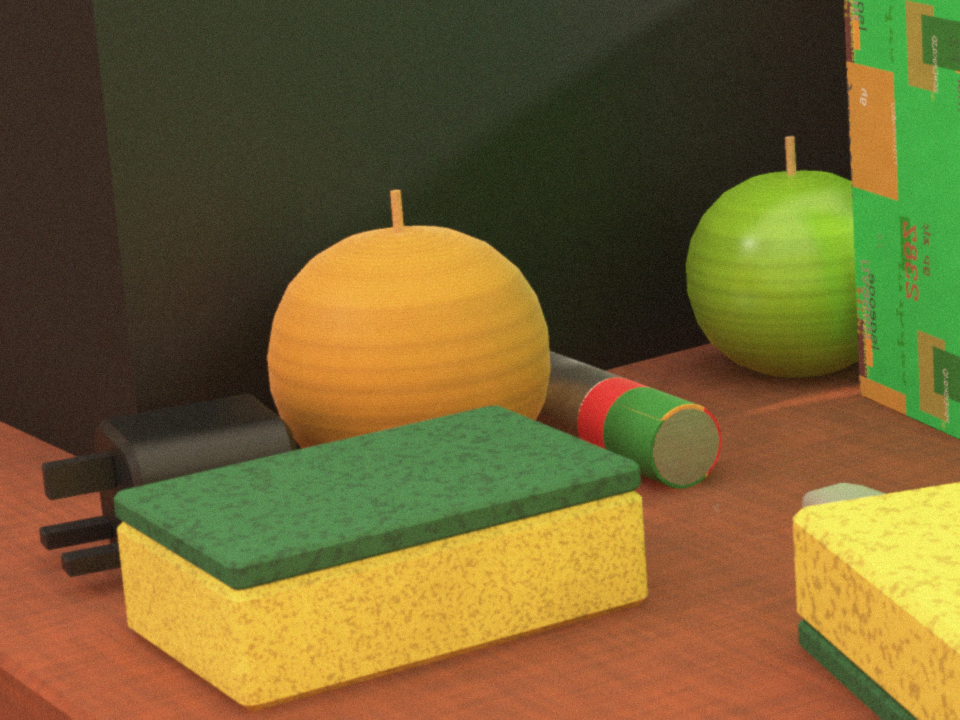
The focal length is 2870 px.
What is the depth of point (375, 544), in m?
0.581
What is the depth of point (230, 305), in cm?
73.3
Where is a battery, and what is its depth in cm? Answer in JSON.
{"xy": [632, 422], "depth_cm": 69.6}
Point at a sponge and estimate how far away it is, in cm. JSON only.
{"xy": [380, 552], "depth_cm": 58.2}
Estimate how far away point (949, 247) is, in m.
0.704
